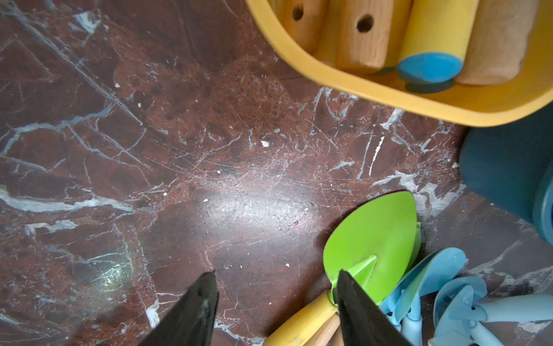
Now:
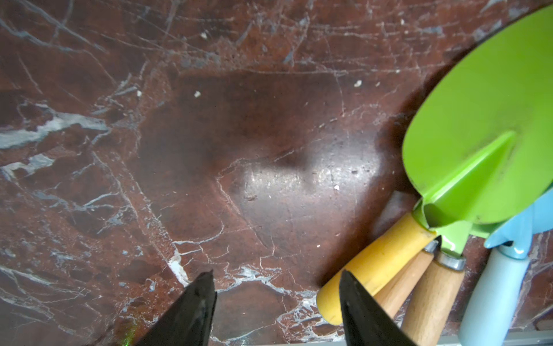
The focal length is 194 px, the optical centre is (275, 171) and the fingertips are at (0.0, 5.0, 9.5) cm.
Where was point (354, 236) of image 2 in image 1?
[295, 298]
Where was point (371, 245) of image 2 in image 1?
[304, 307]
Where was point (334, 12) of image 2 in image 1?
[296, 174]
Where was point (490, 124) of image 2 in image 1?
[365, 249]
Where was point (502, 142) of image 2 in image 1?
[370, 261]
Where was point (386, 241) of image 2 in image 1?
[311, 309]
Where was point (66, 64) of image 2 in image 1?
[118, 170]
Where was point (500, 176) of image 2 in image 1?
[370, 278]
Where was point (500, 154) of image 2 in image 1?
[370, 267]
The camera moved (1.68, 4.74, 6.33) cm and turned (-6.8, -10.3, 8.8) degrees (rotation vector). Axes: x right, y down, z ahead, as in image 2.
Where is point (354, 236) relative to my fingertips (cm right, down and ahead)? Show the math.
In image 1: (295, 298)
Lens distortion: small, but non-square pixels can throw off triangulation
Depth ~ 14.5 cm
Right of the camera ~ 5.9 cm
Down from the camera ~ 4.6 cm
From the fingertips = (right, down, depth) - fingertips = (5.9, 4.6, 14.5) - (0.0, 5.0, 9.5) = (5.9, -0.4, 5.0) cm
Is that point where the fingertips would close? no
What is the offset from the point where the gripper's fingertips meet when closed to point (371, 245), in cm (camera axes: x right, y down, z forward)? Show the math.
In image 1: (304, 307)
Lens distortion: small, but non-square pixels can throw off triangulation
Depth ~ 13.2 cm
Right of the camera ~ 6.5 cm
Down from the camera ~ 4.7 cm
From the fingertips = (right, down, depth) - fingertips = (6.5, 4.7, 13.2) - (0.0, 5.0, 9.5) = (6.5, -0.3, 3.7) cm
Is that point where the fingertips would close? no
